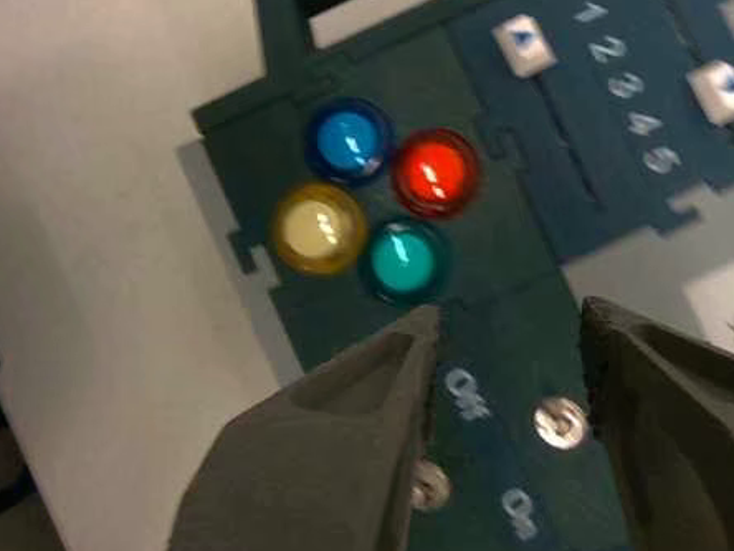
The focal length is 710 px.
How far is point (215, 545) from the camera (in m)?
0.068
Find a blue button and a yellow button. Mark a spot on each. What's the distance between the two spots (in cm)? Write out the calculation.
Blue button: at (351, 139), depth ≈ 25.0 cm
Yellow button: at (318, 230), depth ≈ 24.9 cm
Gap across the image ≈ 3.4 cm
Depth gap = 25.0 - 24.9 = 0.1 cm
Straight-line distance = √(gap across the image² + depth gap²) = √(3.4² + 0.1²) = 3.4 cm
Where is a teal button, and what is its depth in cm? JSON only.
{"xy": [404, 263], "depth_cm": 24.8}
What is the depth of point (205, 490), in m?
0.071
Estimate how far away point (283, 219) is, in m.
0.250
